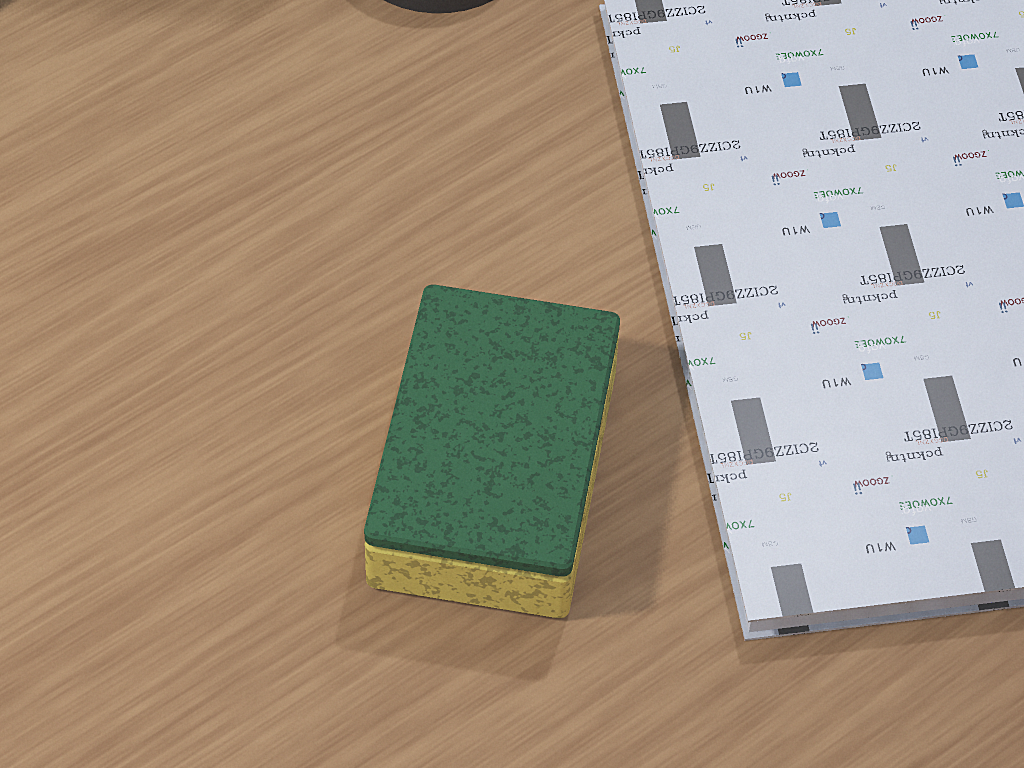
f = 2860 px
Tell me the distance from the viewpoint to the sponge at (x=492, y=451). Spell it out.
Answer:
thirty-two inches
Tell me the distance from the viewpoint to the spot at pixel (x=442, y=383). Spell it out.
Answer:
thirty-two inches
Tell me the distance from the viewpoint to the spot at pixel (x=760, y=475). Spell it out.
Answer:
thirty-two inches
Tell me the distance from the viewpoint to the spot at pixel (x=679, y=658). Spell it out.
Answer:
thirty-two inches
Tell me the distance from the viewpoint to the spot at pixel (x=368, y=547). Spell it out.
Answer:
thirty-one inches
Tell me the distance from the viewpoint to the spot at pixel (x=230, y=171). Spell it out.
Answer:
thirty-six inches
